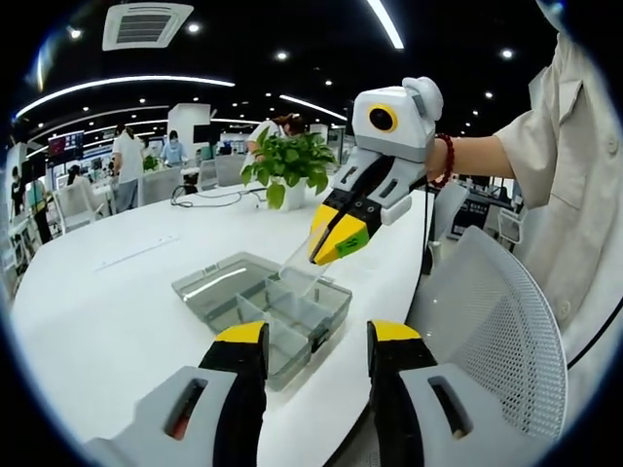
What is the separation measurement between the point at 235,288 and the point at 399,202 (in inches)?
10.05

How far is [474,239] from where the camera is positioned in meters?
0.244

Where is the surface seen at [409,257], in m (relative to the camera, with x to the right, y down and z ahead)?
(0.232, 0.062, 0.472)

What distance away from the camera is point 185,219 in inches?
24.86

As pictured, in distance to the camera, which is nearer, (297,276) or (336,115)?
(297,276)

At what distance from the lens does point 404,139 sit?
0.511 ft

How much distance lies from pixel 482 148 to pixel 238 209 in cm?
77.8

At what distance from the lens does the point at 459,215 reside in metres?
2.418

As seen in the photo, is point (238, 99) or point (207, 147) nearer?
point (207, 147)

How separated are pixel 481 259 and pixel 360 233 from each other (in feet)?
0.647

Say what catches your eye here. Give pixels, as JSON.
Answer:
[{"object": "mesh chair", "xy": [496, 322]}]

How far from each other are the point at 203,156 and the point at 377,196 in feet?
13.437

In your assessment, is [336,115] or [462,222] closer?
[462,222]

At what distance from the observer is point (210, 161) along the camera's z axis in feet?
7.863

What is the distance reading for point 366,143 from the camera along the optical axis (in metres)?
0.190

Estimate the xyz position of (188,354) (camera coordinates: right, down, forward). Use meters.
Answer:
(-0.160, 0.153, 0.186)

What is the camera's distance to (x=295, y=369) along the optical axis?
17.8 centimetres

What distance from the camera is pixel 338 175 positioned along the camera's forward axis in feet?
0.648
